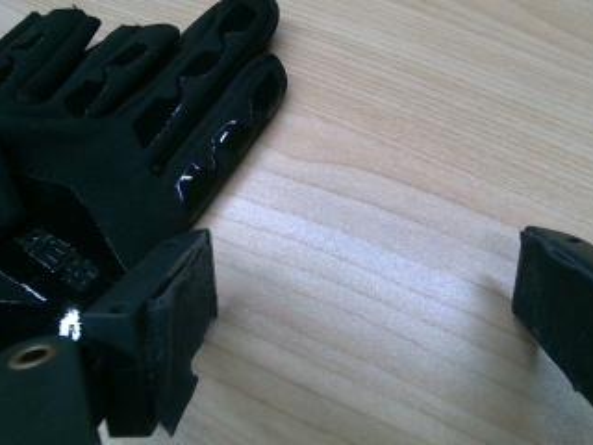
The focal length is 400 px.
Input: Looking at this photo, is point (234, 21) farther from the camera than point (60, 154)?
Output: yes
Input: depth from camera for point (189, 177)
Output: 120 mm
Input: How much distance separates the camera from point (99, 28)?
Output: 151 mm
